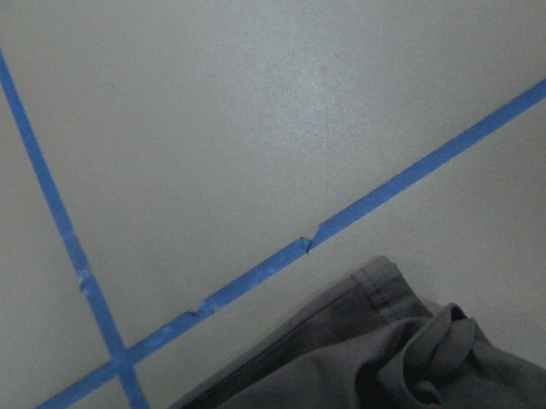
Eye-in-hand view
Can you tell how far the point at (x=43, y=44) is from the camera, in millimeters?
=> Maybe 351 mm.
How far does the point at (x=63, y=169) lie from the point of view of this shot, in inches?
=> Somewhere near 11.8 in.
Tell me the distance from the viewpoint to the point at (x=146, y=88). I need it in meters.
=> I'd say 0.312 m.
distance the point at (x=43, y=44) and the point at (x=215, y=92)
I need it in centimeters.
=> The distance is about 16.8 cm.
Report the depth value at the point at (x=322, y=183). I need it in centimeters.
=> I'd estimate 25.7 cm.
